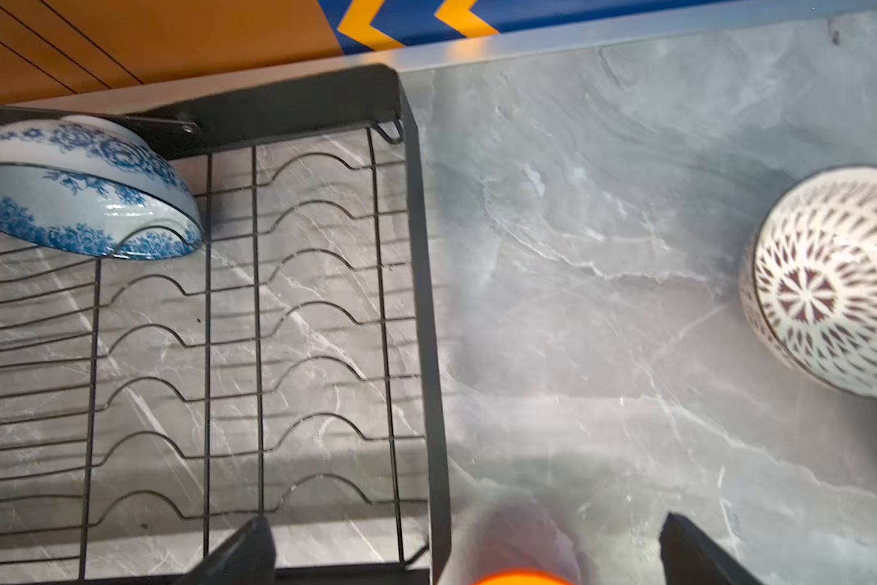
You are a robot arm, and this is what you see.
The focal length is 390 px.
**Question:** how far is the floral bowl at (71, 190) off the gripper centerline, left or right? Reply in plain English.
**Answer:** 27.1 cm left or so.

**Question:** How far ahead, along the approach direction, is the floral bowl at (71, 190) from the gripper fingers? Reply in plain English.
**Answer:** 22.0 cm from the fingertips.

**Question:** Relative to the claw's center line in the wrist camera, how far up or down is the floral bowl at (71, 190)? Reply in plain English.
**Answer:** 3.6 cm up relative to the gripper axis.

